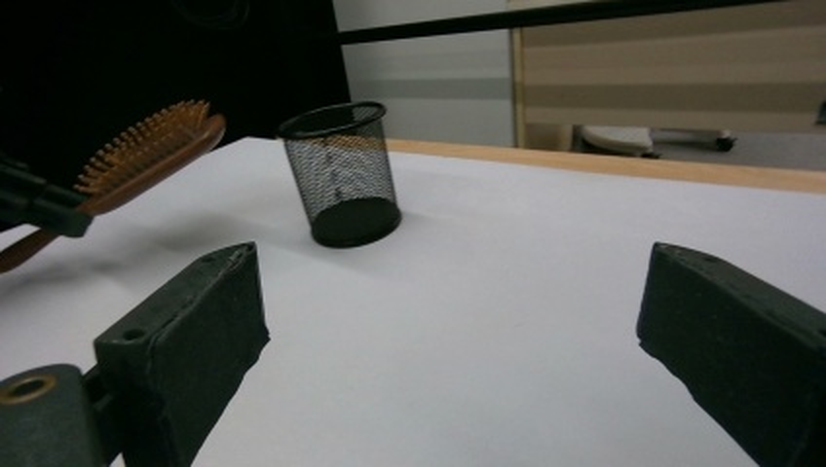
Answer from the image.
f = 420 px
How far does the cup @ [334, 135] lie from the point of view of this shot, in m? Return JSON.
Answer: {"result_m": 0.302}
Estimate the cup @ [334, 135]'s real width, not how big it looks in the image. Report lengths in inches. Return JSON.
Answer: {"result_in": 3.0}
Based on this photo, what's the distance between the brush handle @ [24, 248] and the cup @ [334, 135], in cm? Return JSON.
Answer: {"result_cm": 29.9}
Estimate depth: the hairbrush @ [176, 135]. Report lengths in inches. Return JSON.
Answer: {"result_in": 14.0}
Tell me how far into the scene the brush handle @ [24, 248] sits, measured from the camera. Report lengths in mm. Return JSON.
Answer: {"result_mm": 364}
